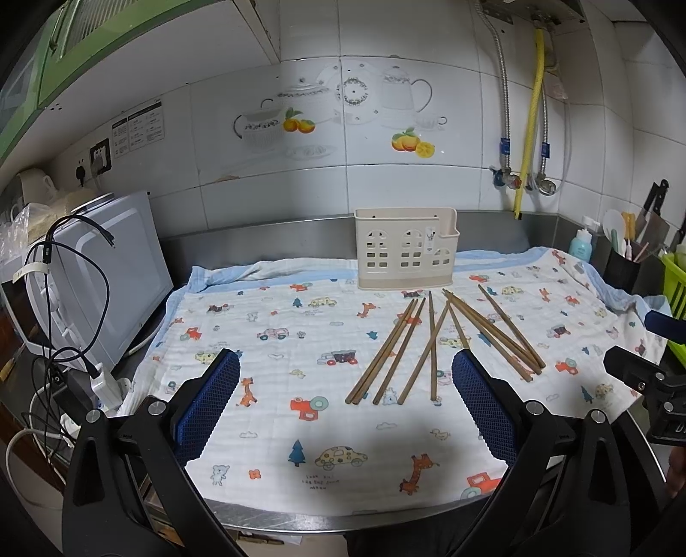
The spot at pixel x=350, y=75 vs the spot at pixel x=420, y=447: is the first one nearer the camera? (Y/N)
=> N.
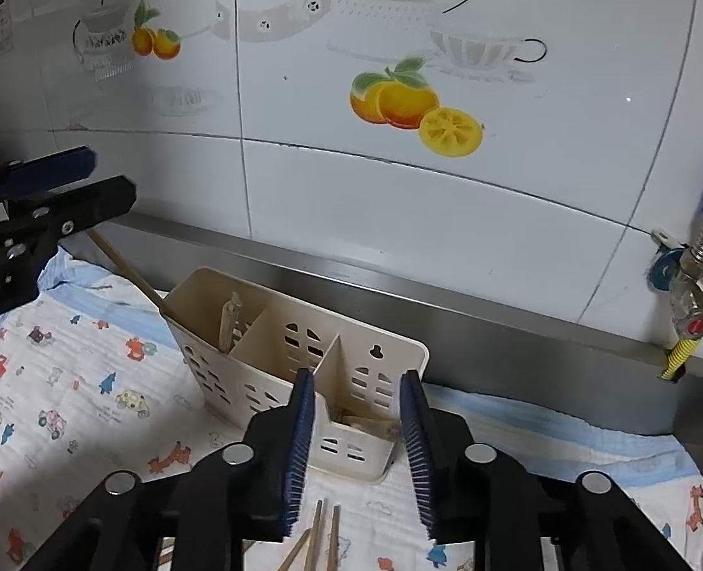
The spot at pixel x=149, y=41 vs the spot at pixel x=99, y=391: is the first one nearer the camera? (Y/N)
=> Y.
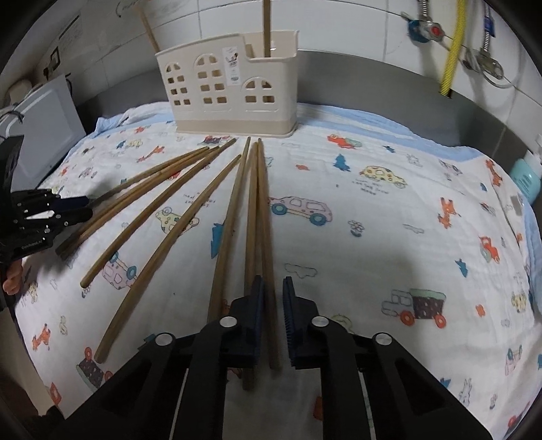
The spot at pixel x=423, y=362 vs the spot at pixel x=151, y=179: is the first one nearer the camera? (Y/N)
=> Y.
